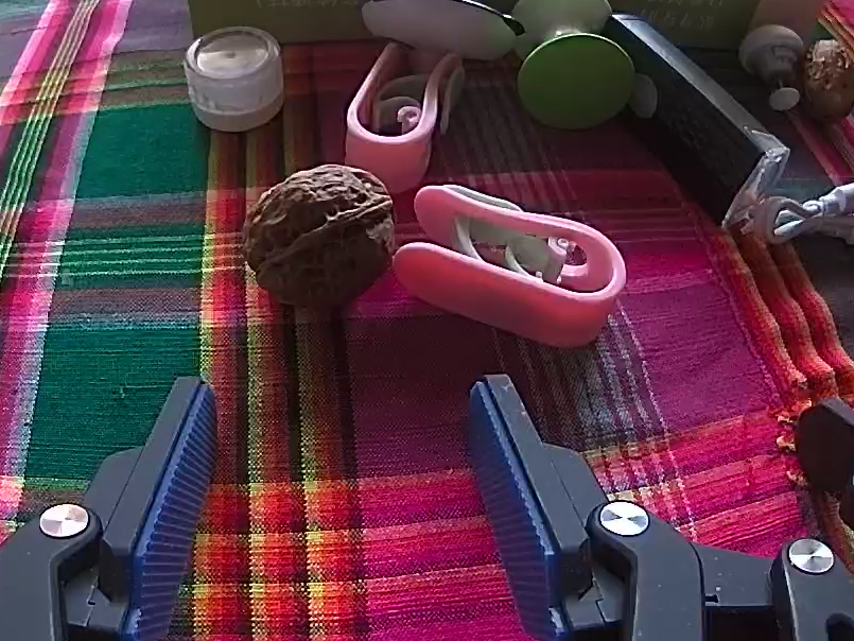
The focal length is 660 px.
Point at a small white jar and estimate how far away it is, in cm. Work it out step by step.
Position in the image: (236, 78)
Opposite edges: (187, 88), (284, 72)
Size in the image = sqrt((284 - 187)^2 + (88 - 72)^2) = 98 px
Real size: about 2.7 cm
Depth = focal length * real size / size in the image = 660 * 2.7 / 98 = 18.2 cm
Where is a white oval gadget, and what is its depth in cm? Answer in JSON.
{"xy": [439, 22], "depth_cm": 17.0}
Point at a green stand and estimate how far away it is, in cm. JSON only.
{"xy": [570, 65], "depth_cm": 16.6}
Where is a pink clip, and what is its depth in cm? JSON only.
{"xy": [517, 263], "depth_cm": 13.3}
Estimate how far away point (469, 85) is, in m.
0.195
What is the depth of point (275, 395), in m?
0.129
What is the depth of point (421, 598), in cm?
10.2
